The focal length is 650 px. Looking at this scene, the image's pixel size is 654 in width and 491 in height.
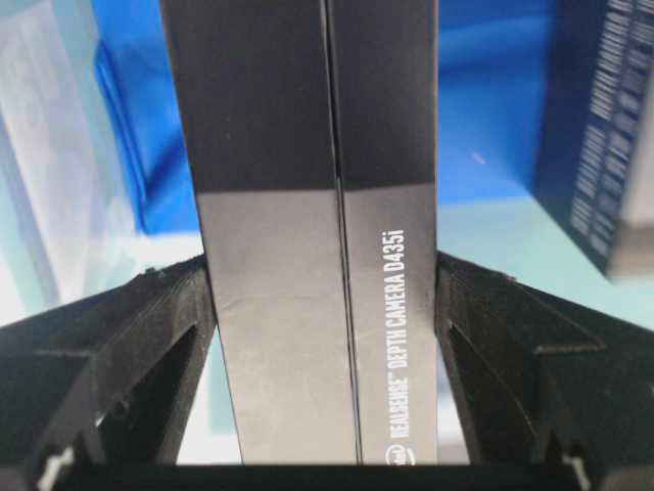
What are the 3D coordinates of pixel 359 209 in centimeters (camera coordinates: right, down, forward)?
(0.8, -0.6, 12.8)

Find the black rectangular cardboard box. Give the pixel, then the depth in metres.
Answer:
[308, 226], 0.129 metres

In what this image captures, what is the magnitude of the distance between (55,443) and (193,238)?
0.239 metres

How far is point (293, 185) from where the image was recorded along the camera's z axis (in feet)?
0.410

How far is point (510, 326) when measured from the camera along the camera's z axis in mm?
105

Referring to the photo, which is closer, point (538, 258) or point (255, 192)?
point (255, 192)

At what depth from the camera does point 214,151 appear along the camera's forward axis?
0.397 ft

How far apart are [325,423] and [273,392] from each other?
0.015 m

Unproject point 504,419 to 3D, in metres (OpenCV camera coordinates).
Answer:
(0.036, 0.035, 0.126)

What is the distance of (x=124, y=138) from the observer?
0.928 ft

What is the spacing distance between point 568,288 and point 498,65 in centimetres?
14.8

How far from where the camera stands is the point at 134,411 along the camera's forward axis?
0.131 meters

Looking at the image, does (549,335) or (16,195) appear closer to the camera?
(549,335)

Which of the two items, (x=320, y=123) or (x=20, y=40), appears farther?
(x=20, y=40)

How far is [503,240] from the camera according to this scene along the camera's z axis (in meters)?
0.362

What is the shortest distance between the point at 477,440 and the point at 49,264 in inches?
5.45

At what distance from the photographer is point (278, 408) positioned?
0.147m

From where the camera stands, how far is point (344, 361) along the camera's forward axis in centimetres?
14.3
